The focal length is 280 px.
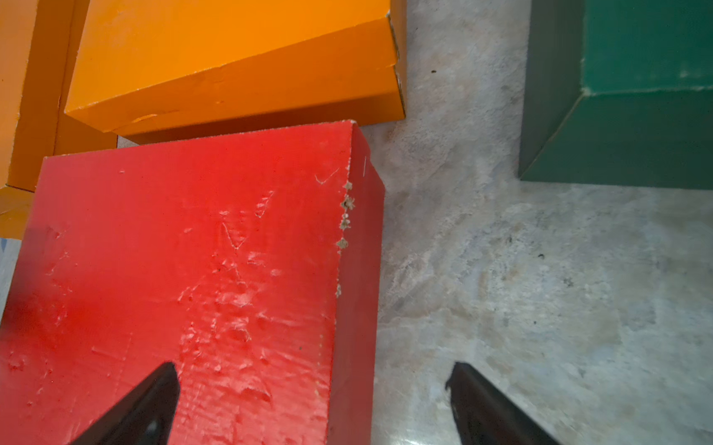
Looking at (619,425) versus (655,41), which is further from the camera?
(619,425)

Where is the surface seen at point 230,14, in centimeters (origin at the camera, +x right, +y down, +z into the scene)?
(-9.8, -14.9, 20.4)

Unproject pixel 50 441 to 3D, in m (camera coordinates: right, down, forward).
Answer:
(-0.226, 0.152, 0.182)

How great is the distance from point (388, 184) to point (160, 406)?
0.228 m

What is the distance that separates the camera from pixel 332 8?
6.92 inches

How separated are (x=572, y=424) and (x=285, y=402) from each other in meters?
0.193

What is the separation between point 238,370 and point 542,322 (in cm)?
21.1

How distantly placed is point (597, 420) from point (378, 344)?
0.475 ft

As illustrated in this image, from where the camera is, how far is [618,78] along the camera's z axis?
0.415 ft

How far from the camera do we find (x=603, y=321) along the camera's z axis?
0.214 metres

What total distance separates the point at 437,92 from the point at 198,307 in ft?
0.857

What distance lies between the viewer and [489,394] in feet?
0.271

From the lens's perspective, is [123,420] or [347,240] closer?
[123,420]

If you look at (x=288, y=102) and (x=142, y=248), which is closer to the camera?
(x=142, y=248)

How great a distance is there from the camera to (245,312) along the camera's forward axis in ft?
0.522

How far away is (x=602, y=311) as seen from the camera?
21.5cm

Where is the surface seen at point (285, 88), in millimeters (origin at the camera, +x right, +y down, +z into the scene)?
(-60, -103, 224)

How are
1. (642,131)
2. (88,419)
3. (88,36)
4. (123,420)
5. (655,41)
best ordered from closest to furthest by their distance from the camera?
(123,420), (655,41), (642,131), (88,419), (88,36)

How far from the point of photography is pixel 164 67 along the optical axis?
21.6 cm

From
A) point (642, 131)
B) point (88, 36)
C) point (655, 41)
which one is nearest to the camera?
point (655, 41)

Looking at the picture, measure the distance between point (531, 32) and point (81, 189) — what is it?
15.91 inches

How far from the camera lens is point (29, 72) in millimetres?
306

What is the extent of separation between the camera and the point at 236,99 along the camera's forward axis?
0.238 meters
